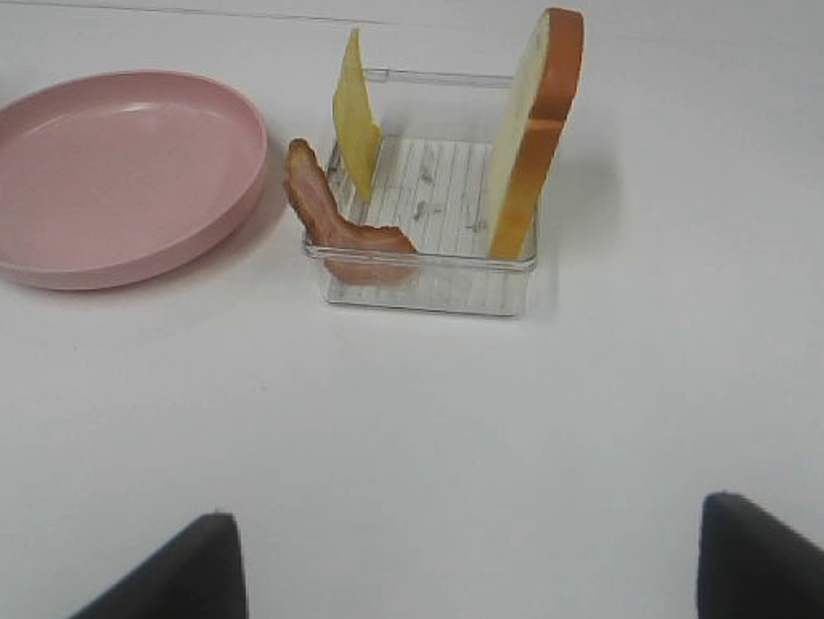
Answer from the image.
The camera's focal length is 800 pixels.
Forward distance along the gripper's pointing direction, fingertips to the cheese square? In cm, please. Return JSON.
=> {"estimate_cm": 44.5}
Forward distance along the gripper's pointing direction, fingertips to the pink plate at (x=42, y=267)? In cm, please. Return JSON.
=> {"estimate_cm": 37.4}
gripper to the pink plate: go left or go right? Return JSON.
=> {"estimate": "left"}
sideways + vertical offset from gripper axis to the cheese square
In cm, please. Return JSON. Positive means right and up.
=> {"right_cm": -5.8, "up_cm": 1.8}
